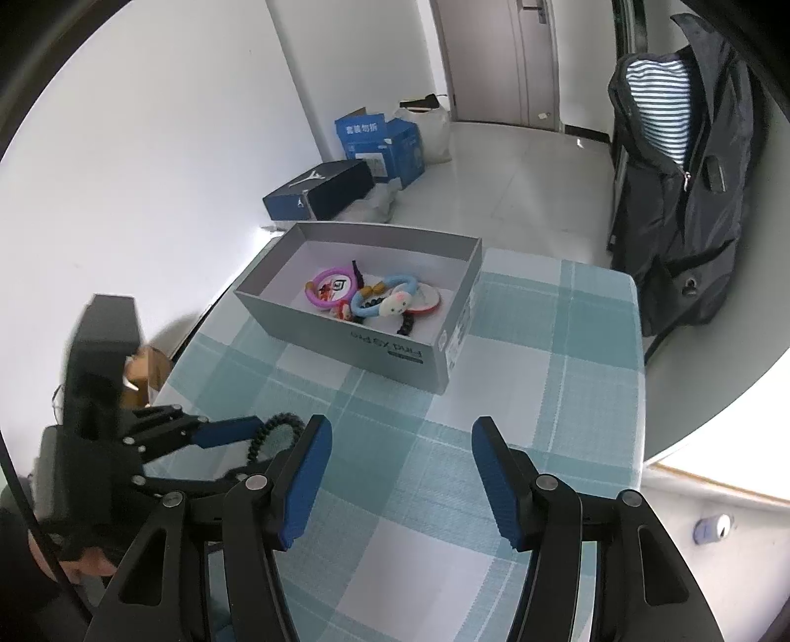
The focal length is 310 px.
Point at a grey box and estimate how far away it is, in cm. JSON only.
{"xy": [445, 261], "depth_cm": 23.4}
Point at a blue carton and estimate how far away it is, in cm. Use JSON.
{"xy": [390, 148], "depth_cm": 109.3}
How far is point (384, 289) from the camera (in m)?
0.272
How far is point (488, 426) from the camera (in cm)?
10.5
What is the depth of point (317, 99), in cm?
97.8
